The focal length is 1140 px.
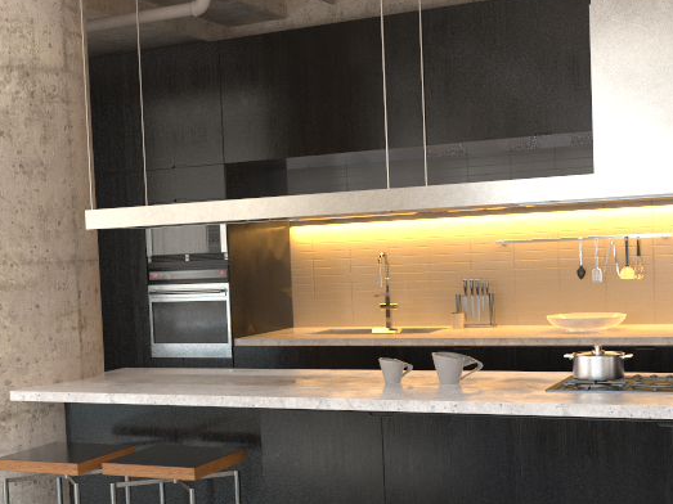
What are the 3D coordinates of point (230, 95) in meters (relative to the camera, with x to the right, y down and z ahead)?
(-0.73, -1.07, 7.87)

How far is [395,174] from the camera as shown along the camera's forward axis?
27.9 ft

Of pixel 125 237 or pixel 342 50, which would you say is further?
pixel 125 237

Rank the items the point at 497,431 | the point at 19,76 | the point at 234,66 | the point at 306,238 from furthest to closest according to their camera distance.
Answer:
the point at 306,238
the point at 234,66
the point at 19,76
the point at 497,431

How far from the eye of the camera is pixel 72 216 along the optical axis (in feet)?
18.5

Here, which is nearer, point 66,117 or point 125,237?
point 66,117

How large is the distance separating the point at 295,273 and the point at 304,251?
19 cm

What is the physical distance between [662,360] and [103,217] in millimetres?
3425

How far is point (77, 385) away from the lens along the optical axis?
5.42m

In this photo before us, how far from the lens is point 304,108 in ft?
25.1

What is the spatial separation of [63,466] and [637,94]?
273 cm

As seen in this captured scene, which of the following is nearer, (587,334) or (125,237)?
(587,334)

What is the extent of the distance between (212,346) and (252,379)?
2626 mm

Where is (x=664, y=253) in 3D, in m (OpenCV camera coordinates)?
(2.14, 0.02, 7.79)

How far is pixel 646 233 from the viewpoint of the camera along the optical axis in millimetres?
7824

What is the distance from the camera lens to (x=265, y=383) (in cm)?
521

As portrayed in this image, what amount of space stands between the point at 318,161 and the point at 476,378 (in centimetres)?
336

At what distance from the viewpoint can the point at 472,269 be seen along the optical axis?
8287mm

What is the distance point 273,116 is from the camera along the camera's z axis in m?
7.75

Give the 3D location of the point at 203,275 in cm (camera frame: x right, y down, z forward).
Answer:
(-93, 17, 799)

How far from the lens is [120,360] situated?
828cm

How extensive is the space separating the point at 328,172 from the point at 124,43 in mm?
1820

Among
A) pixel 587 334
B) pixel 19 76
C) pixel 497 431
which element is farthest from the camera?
pixel 587 334
